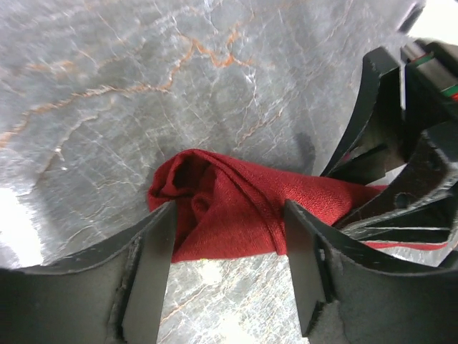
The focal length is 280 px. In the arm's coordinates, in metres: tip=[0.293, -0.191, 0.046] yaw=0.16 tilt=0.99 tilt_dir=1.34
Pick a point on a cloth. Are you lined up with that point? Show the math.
Cloth: at (230, 198)
Going straight down, the gripper lands at: (229, 208)
Gap right in the image ≈ -0.002 m
Gap up in the image ≈ 0.005 m
Image right, in the arm's axes = (cos(yaw), sin(yaw)) = (cos(0.16), sin(0.16)) = (0.987, 0.159)
Image up, in the arm's axes = (-sin(yaw), cos(yaw)) = (-0.159, 0.987)
Move = gap right · image right + gap up · image up = -0.002 · (0.987, 0.159) + 0.005 · (-0.159, 0.987) = (-0.003, 0.005) m
Goal = tip + move = (0.293, -0.191) + (-0.003, 0.005) = (0.290, -0.186) m
Distance to move = √((-0.003)² + 0.005²) = 0.006 m
Lined up (within 0.02 m)? 0.006 < 0.02, so yes
